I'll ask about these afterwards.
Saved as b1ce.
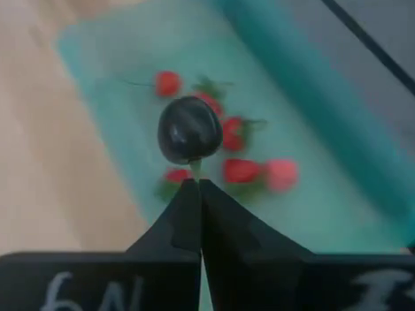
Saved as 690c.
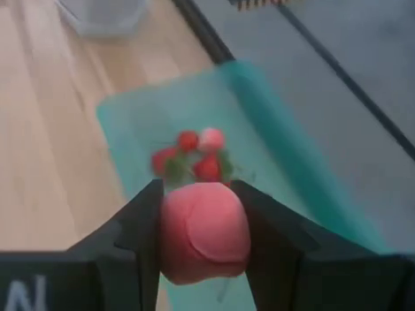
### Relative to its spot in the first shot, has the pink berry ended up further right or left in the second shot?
left

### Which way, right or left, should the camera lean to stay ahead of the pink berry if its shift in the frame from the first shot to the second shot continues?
left

